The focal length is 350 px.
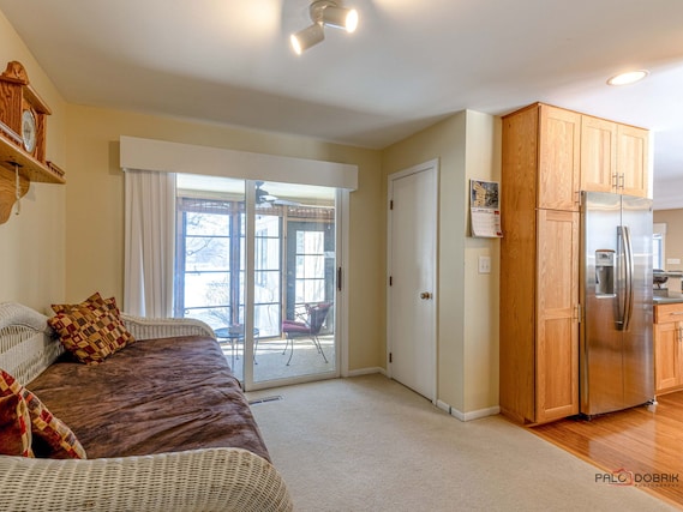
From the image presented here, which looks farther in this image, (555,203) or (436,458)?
(555,203)

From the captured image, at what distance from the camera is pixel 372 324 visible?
3.79 meters

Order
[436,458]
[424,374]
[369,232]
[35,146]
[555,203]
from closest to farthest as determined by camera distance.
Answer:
[35,146] < [436,458] < [555,203] < [424,374] < [369,232]

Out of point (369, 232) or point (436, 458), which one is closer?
point (436, 458)

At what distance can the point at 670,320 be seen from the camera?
3.34 metres

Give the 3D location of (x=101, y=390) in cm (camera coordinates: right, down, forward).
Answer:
(-110, 61, 156)

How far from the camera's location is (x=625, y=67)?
83.3 inches

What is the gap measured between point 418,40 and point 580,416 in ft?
9.67

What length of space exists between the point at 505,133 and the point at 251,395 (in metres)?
3.07

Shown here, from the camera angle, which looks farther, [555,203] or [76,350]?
[555,203]

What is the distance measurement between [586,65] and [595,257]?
4.72ft

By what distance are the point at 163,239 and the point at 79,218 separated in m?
0.61

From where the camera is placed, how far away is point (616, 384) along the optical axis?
9.44 feet

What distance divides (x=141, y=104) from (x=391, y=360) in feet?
10.4

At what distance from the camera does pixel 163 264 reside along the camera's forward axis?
110 inches

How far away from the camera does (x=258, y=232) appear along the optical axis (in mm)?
3260

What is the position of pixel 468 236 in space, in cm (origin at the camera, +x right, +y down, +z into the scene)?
(97, -15, 275)

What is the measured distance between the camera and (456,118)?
9.25 ft

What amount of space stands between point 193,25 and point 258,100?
2.79 feet

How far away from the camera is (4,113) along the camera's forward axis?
4.73ft

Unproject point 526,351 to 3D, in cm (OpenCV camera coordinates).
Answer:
(136, 71, 267)

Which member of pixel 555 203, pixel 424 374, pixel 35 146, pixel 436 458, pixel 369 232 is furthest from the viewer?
pixel 369 232

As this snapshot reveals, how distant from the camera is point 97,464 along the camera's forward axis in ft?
2.66
